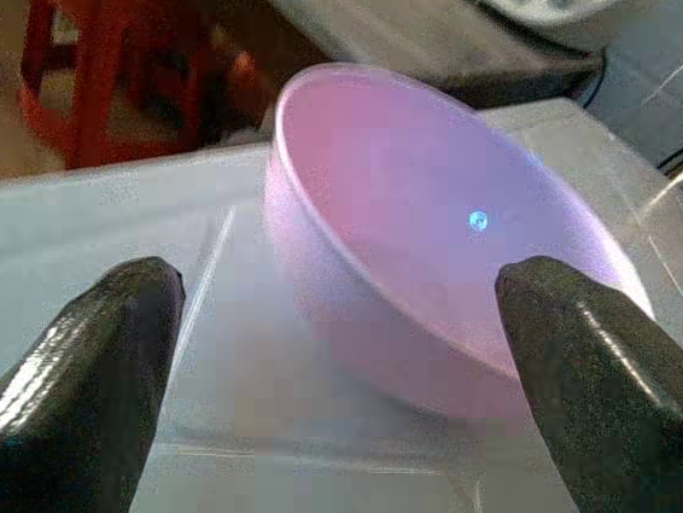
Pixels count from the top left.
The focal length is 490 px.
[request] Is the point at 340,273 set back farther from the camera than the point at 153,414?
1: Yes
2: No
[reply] 1: Yes
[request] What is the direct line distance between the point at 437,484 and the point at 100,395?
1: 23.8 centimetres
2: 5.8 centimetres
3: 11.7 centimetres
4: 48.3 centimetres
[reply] 3: 11.7 centimetres
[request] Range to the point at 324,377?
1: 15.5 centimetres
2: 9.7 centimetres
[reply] 1: 15.5 centimetres
